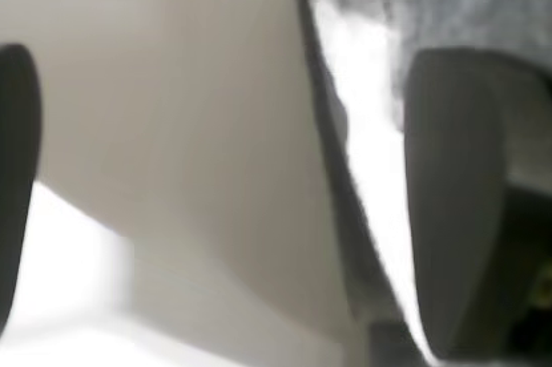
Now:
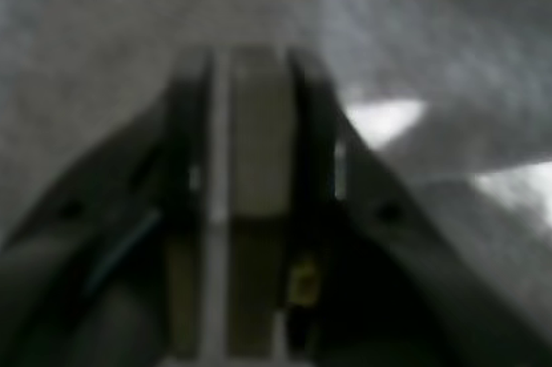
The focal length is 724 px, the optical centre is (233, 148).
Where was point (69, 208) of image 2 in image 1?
on the gripper
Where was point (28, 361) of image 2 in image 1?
on the gripper
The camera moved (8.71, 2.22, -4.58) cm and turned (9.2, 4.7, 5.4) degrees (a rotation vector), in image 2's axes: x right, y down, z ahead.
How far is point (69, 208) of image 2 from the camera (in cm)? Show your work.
Same point in image 1: it moves with the camera, so can't triangulate
Depth by eye ≈ 8.8 cm
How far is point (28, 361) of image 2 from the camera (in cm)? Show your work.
Same point in image 1: it moves with the camera, so can't triangulate
Depth by eye ≈ 6.7 cm
